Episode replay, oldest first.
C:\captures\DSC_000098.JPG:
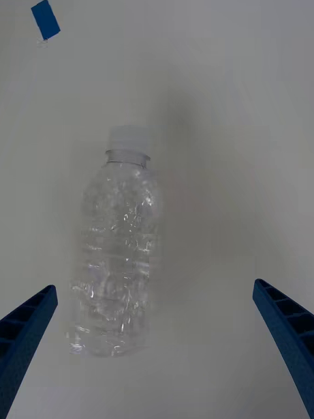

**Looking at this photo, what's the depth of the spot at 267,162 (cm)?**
21.3 cm

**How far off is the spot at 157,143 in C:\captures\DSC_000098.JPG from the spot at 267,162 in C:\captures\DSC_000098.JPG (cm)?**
9.1 cm

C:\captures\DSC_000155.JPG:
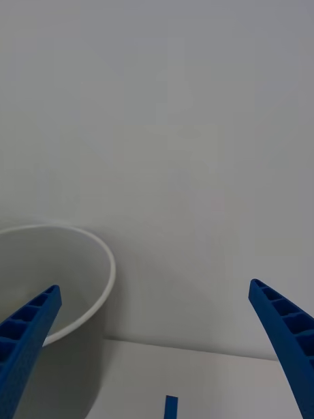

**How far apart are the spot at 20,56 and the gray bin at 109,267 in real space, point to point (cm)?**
25.6 cm

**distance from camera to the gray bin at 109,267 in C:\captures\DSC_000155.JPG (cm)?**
32.2 cm

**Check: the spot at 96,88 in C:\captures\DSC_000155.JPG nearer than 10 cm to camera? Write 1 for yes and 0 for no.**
0

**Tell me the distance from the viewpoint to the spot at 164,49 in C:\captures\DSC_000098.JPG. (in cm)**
23.3 cm

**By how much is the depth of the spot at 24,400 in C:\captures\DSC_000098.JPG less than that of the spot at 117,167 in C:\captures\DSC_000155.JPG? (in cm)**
9.4 cm

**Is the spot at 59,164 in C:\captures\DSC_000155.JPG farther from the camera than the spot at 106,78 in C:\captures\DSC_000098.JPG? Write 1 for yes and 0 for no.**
1

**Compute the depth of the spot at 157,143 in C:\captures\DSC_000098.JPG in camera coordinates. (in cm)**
23.0 cm

